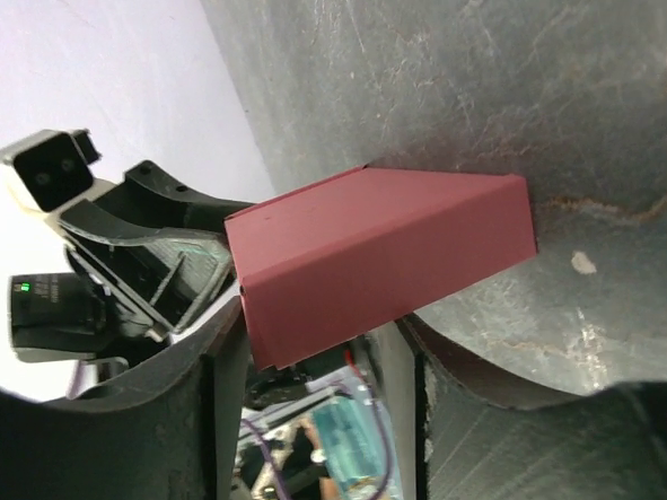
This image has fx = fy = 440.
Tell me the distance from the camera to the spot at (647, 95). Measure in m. ~0.079 m
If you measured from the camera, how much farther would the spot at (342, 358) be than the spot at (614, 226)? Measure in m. ~0.414 m
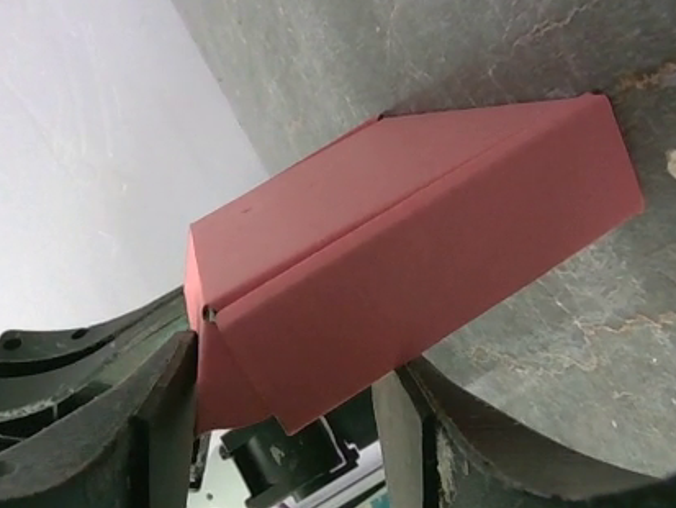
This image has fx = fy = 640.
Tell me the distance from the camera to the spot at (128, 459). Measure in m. ~0.081 m
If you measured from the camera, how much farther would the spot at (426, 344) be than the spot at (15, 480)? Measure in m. ~0.055 m
